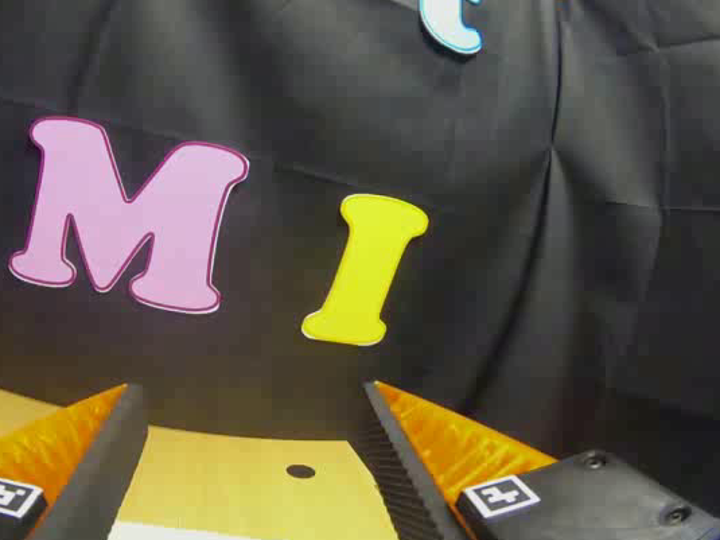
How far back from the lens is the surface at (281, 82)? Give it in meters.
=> The surface at (281, 82) sits about 0.68 m away.
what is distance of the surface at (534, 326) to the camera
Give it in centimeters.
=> 96 cm or so.
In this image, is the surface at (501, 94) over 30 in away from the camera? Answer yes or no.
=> yes
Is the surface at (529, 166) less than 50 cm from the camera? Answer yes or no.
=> no
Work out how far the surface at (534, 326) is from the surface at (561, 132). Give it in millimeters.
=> Estimated: 534 mm.
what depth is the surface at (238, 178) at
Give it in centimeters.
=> 68 cm.
